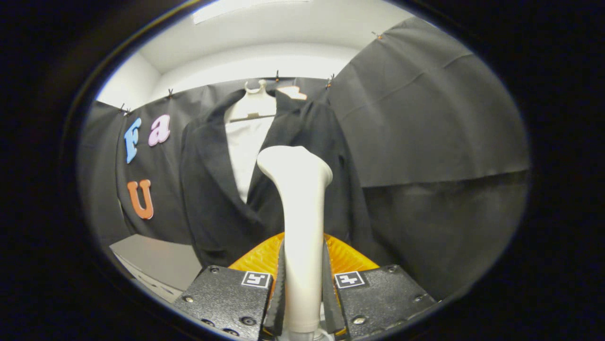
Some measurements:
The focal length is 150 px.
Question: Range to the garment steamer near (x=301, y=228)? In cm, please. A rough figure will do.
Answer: ~11 centimetres

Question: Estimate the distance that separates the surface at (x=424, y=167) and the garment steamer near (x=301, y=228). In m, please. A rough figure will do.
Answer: ~0.43 metres

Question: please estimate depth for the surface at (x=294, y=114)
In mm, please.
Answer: ~280 millimetres

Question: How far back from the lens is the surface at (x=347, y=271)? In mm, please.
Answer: ~75 millimetres

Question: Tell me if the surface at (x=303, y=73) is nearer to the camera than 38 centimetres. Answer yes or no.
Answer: no

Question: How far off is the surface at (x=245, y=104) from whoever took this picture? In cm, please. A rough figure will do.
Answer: ~27 centimetres

